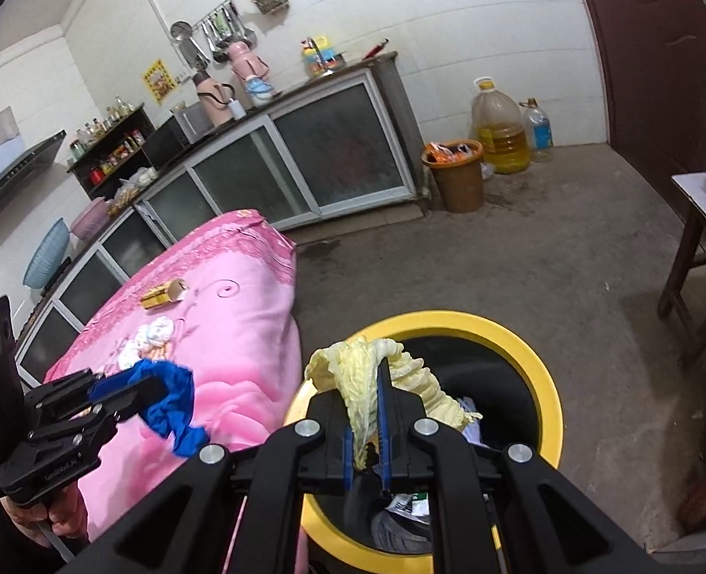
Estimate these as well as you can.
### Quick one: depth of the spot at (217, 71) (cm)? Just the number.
144.3

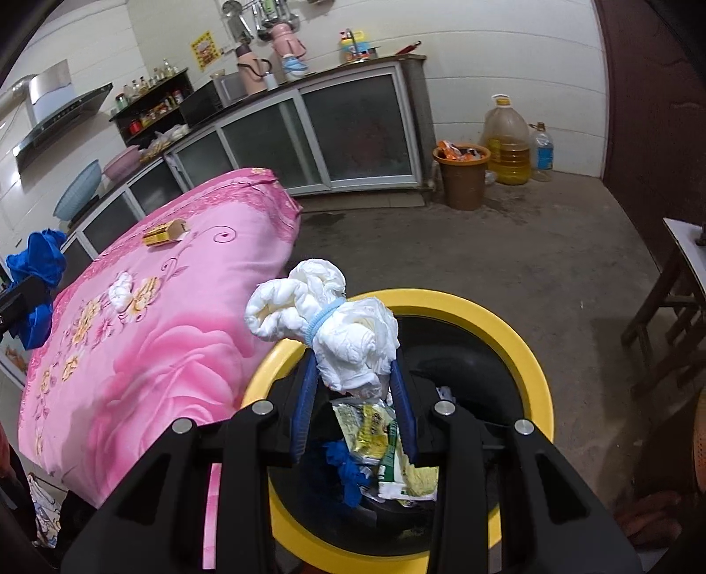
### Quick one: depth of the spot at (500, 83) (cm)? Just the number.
103.3

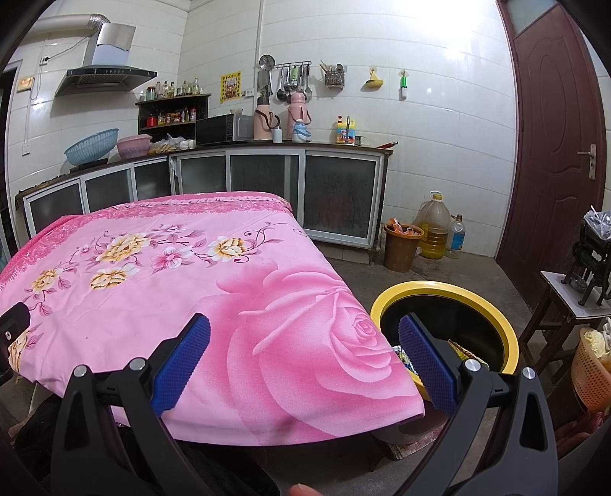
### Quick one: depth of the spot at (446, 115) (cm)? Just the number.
139.5

